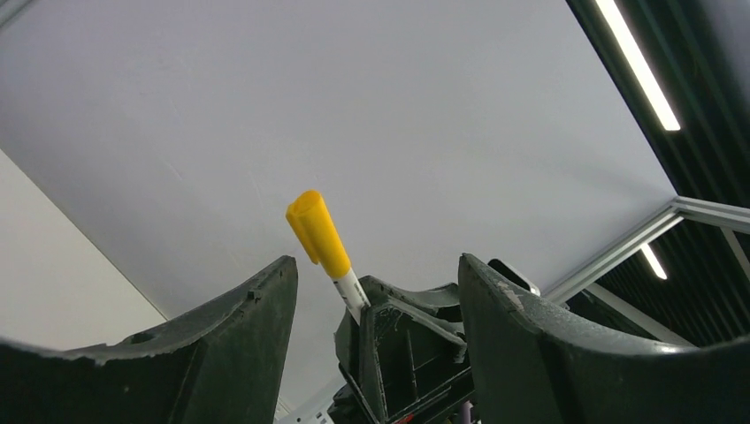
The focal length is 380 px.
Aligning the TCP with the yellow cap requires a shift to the left.
